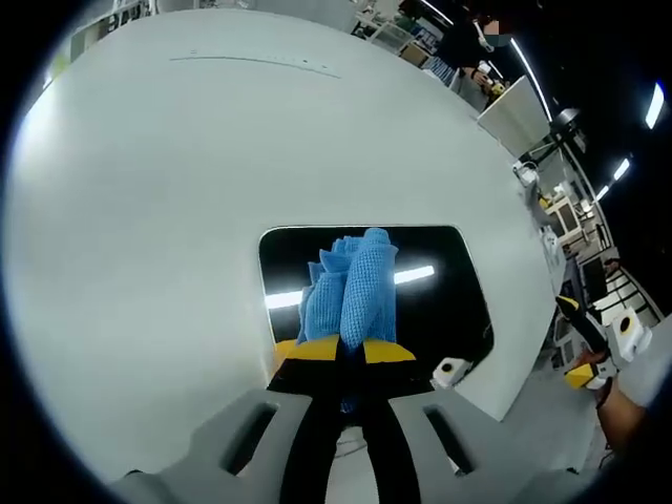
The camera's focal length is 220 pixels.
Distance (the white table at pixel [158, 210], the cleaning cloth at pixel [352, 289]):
141 mm
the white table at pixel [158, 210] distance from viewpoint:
110 mm
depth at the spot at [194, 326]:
99 mm
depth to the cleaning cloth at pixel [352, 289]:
123 mm
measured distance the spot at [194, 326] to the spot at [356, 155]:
212 mm
